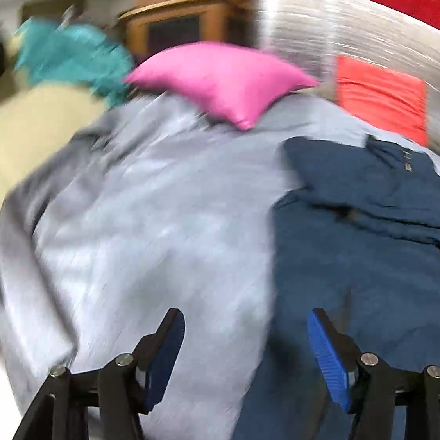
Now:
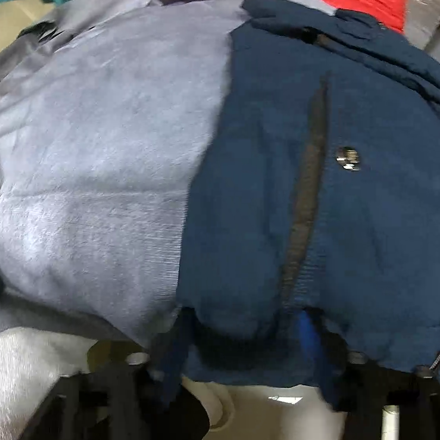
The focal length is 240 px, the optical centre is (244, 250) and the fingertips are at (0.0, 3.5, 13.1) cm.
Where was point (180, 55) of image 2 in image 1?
[230, 239]
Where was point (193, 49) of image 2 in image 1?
[241, 230]
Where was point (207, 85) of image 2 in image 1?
[255, 290]
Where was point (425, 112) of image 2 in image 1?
[436, 273]
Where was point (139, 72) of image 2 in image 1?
[195, 259]
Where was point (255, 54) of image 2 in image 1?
[296, 252]
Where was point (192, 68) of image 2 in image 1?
[242, 263]
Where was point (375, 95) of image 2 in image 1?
[392, 283]
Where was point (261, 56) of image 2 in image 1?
[300, 258]
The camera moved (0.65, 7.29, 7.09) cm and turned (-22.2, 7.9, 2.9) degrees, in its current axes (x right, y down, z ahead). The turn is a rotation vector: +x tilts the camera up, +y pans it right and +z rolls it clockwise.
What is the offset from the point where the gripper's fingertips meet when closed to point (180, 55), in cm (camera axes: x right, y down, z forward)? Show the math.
Match in image 1: (230, 239)
Lens distortion: too large to triangulate
Depth ≈ 15.6 cm
Right of the camera ≈ -5.8 cm
Down from the camera ≈ -17.5 cm
From the fingertips = (right, down, depth) − fingertips = (-5.8, -17.5, 15.6) − (0.0, 3.5, 13.1) = (-5.8, -21.0, 2.5) cm
Between the fingers? no
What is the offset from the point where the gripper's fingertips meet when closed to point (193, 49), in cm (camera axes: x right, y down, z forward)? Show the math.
Match in image 1: (241, 230)
Lens distortion: too large to triangulate
Depth ≈ 16.1 cm
Right of the camera ≈ -4.8 cm
Down from the camera ≈ -18.8 cm
From the fingertips = (right, down, depth) − fingertips = (-4.8, -18.8, 16.1) − (0.0, 3.5, 13.1) = (-4.8, -22.3, 3.0) cm
Between the fingers? no
